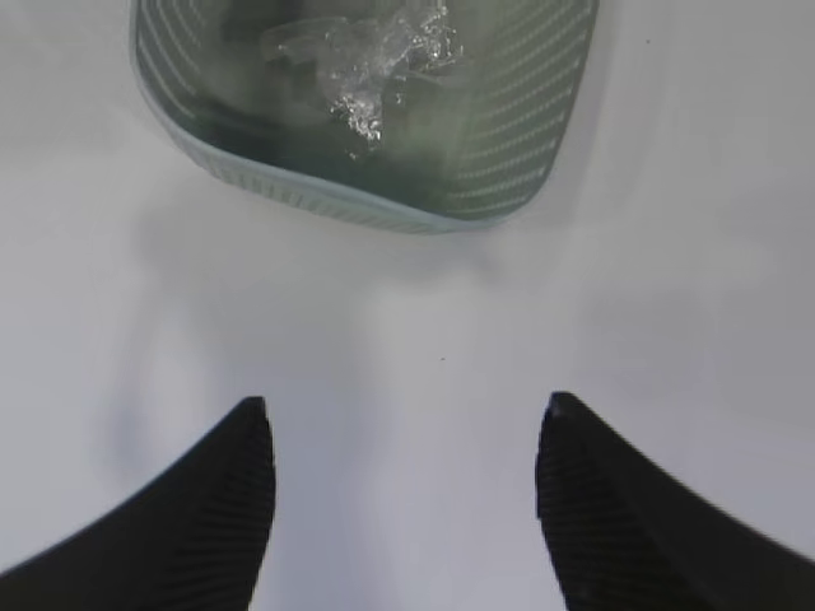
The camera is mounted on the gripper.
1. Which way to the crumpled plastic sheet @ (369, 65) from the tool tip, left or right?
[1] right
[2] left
2
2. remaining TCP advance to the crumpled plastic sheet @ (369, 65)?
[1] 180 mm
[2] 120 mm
1
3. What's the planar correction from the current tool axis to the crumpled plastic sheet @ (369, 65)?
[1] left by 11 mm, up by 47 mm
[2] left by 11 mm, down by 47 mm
1
